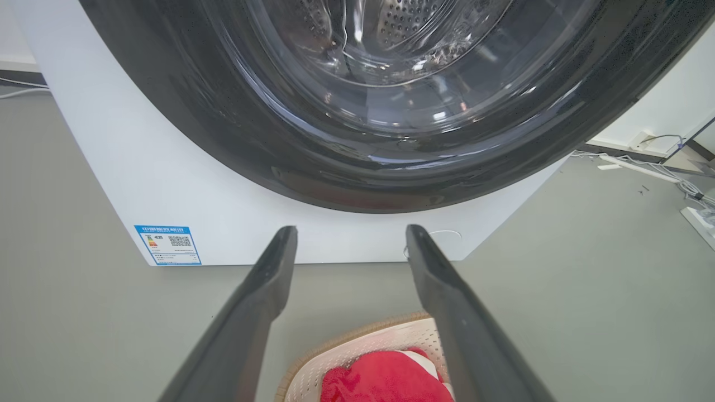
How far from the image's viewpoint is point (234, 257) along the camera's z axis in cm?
45.3

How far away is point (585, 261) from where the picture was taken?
687mm

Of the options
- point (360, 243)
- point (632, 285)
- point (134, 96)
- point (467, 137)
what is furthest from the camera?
point (632, 285)

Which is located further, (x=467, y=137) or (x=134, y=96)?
(x=467, y=137)

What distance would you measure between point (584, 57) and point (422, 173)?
191 millimetres

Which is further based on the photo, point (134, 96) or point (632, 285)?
point (632, 285)

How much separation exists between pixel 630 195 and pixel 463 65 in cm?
104.2

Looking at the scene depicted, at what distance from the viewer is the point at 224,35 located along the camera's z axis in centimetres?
19.9

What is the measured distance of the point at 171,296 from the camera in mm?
440

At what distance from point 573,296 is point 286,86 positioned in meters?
0.751

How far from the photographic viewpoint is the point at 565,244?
71.1 centimetres

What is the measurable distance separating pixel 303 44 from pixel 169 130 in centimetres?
15.2

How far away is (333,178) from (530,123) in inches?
8.84

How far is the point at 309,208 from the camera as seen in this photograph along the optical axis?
1.258 feet

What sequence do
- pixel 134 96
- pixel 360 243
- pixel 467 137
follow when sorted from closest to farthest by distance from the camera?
pixel 134 96, pixel 467 137, pixel 360 243

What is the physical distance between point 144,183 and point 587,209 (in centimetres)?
108.5

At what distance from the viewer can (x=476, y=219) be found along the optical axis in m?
0.492

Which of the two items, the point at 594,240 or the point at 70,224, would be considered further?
the point at 594,240

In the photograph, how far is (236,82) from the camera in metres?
0.221

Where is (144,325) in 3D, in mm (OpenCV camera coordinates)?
(-318, 202, 403)

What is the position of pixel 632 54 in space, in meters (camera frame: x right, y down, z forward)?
(0.261, -0.130, 0.237)

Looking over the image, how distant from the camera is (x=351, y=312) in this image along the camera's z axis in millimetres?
479

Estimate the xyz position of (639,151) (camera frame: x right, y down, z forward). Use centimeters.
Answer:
(112.1, -16.7, 100.8)
